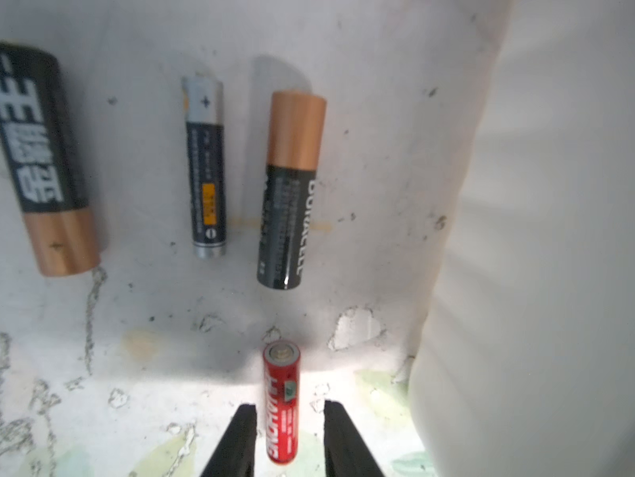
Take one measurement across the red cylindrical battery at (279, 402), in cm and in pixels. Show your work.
Real size ≈ 1.2 cm
Endpoints: (266, 402), (298, 402)
Apparent size = 298 − 266 = 32 px
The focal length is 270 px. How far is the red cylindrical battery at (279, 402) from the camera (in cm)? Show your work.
Distance from the camera = focal length × real size ÷ apparent size = 270 × 1.2 ÷ 32 = 10.1 cm
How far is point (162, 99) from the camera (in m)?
0.068
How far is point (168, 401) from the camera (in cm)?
10.3
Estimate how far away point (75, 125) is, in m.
0.068
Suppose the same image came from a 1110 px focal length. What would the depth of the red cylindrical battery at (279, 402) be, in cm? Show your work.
Distance from the camera = focal length × real size ÷ apparent size = 1110 × 1.2 ÷ 32 = 41.6 cm
